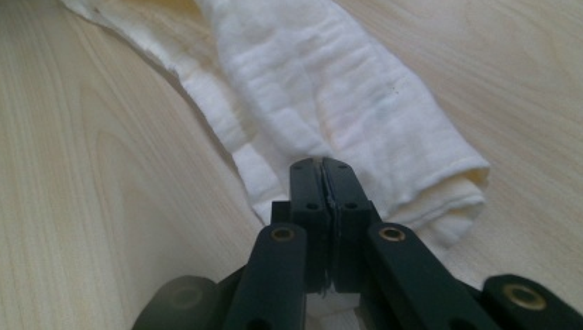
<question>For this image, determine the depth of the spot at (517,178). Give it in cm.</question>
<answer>10.5</answer>
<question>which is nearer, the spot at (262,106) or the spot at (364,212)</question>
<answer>spot at (364,212)</answer>
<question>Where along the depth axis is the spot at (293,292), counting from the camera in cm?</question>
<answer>5.3</answer>
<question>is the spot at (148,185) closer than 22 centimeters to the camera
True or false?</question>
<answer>true</answer>
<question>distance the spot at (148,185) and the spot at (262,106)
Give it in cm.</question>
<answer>6.3</answer>
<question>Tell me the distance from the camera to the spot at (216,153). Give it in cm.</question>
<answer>12.9</answer>
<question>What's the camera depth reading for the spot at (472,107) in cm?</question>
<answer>12.0</answer>
